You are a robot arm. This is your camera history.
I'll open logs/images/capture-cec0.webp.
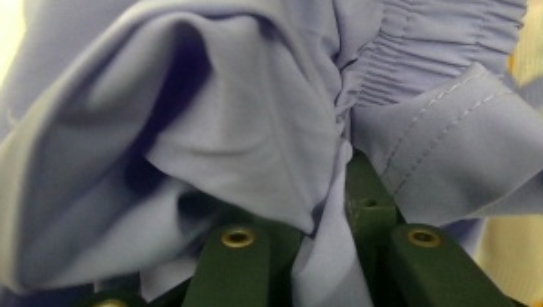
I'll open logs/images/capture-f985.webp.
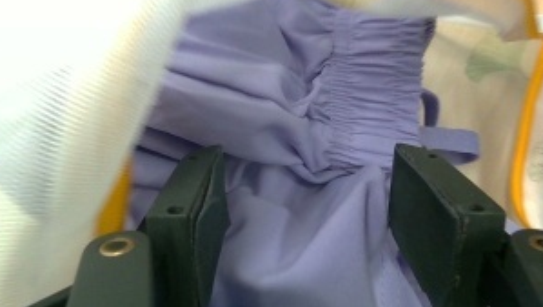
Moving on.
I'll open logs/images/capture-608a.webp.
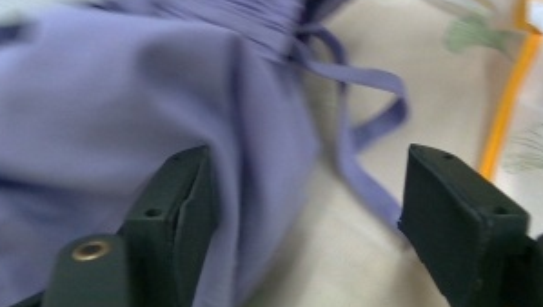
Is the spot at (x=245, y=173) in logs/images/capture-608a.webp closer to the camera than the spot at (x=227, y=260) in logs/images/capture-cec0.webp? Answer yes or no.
no
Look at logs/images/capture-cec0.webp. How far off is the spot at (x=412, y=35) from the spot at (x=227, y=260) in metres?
about 0.115 m
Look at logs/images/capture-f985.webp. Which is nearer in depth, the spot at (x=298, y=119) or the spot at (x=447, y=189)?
the spot at (x=447, y=189)
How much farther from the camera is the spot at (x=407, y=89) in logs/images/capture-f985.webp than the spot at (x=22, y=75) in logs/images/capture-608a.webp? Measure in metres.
0.085 m
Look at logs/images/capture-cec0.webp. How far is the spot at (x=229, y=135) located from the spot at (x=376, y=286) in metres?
about 0.041 m
